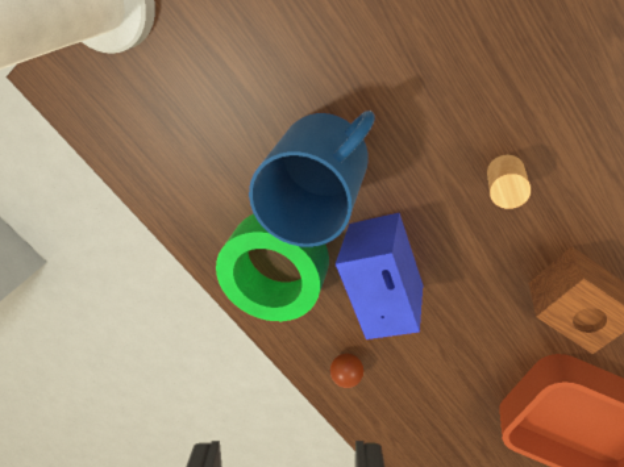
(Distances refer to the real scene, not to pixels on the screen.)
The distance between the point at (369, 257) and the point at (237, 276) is 16.6 cm.
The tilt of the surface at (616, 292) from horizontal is 89°.
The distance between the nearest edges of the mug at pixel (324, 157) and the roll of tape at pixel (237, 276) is 3.2 cm.
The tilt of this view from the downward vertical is 33°.
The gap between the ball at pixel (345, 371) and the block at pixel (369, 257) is 8.9 cm.
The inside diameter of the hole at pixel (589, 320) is 2.9 cm.
